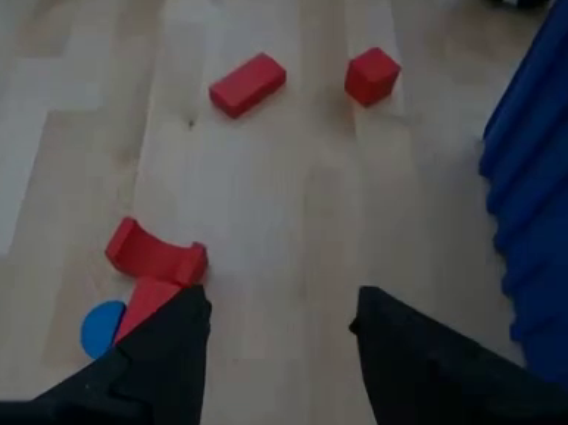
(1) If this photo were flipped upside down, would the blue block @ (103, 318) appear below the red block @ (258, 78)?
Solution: No
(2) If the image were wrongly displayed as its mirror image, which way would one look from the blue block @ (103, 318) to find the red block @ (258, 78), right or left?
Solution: Left
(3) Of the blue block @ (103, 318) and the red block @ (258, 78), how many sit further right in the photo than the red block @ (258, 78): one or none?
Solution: None
